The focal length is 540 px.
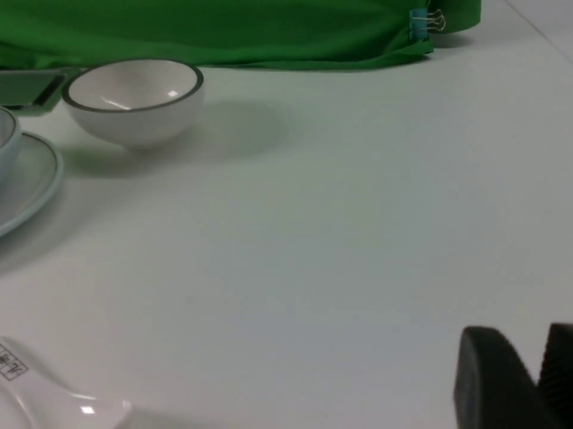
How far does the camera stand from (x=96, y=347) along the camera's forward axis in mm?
304

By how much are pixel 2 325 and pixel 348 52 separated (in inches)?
17.99

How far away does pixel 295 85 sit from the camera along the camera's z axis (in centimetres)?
59.2

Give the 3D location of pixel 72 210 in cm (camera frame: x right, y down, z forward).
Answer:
(-15.7, -0.3, 41.3)

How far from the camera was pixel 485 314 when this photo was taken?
30.6cm

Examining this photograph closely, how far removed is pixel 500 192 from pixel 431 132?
10.7 centimetres

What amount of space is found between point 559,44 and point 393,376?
0.571m

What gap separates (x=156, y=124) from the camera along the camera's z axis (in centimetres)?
43.6

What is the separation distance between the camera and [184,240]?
1.239ft

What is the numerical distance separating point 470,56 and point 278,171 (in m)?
0.339

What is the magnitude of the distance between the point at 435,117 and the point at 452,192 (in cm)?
13.2

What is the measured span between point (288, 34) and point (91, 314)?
41.0 centimetres

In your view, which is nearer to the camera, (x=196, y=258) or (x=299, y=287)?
(x=299, y=287)

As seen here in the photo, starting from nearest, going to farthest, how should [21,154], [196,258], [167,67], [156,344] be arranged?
[156,344] < [196,258] < [21,154] < [167,67]

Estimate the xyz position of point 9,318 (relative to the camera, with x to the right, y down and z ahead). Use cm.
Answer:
(-15.9, 6.0, 32.5)

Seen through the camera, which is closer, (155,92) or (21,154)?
(21,154)

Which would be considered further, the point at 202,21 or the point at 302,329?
the point at 202,21

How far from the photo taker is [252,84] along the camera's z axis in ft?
1.954

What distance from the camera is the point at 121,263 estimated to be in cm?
36.0

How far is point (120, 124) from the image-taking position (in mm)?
428

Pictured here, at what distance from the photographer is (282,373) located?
11.08 inches

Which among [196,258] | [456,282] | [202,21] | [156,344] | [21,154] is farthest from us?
[202,21]

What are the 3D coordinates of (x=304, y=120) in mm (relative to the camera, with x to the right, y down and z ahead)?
(18, -91, 522)
